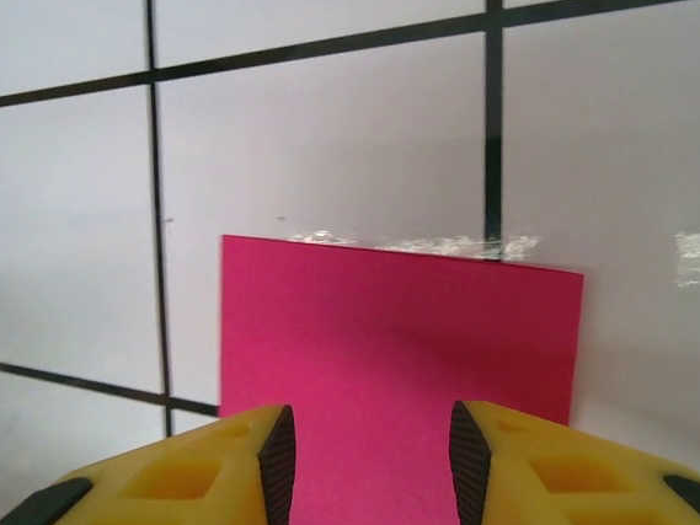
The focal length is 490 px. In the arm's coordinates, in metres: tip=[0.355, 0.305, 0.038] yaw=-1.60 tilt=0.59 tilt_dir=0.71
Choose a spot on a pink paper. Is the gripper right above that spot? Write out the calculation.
Pink paper: pixel (367, 338)
Spot straight below the gripper: (418, 386)
Offset right in the image ≈ -0.013 m
Offset up in the image ≈ 0.012 m
Image right, in the arm's axes = (cos(yaw), sin(yaw)) = (cos(-1.60), sin(-1.60)) = (-0.029, -1.000)
Image up, in the arm's axes = (-sin(yaw), cos(yaw)) = (1.000, -0.029)
Move = offset right * image right + offset up * image up = -0.013 * (-0.029, -1.000) + 0.012 * (1.000, -0.029) = (0.012, 0.013) m
Goal = tip + move = (0.355, 0.305) + (0.012, 0.013) = (0.367, 0.318) m
Length of the move = sqrt(0.012^2 + 0.013^2) = 0.018 m
Lined up (within 0.02 m)? 0.018 < 0.02, so yes
